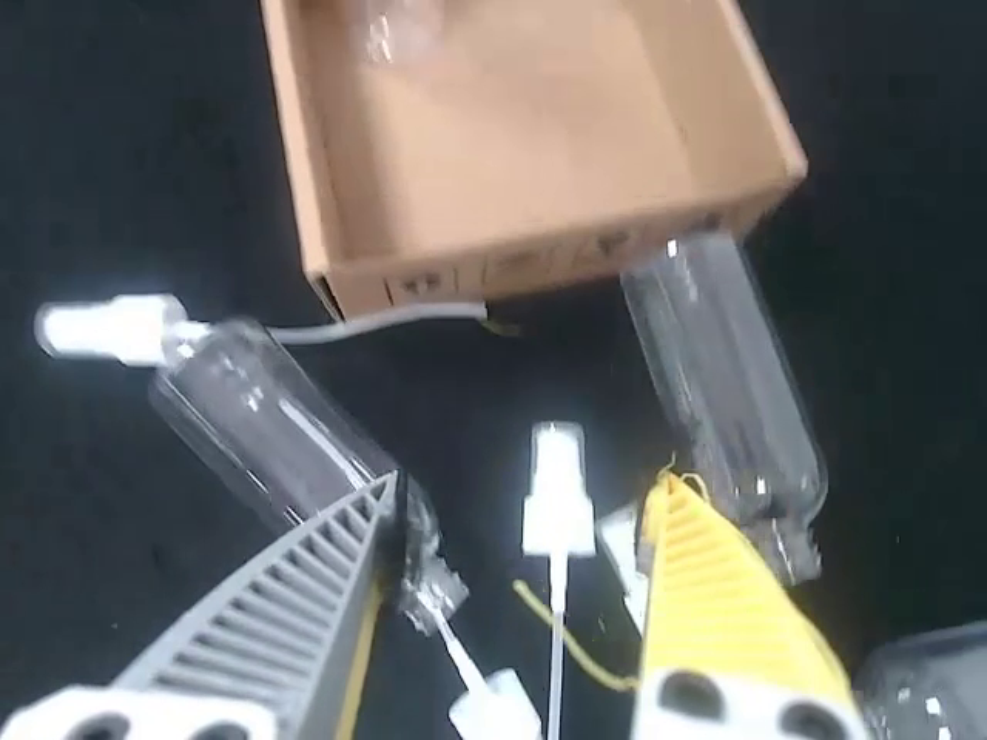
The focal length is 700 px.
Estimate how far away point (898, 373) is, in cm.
25.1
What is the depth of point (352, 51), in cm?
29.3
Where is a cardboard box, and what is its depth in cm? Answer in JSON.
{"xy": [525, 139], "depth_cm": 28.0}
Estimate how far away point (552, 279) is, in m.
0.258
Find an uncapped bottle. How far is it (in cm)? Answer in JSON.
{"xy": [272, 418], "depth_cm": 20.9}
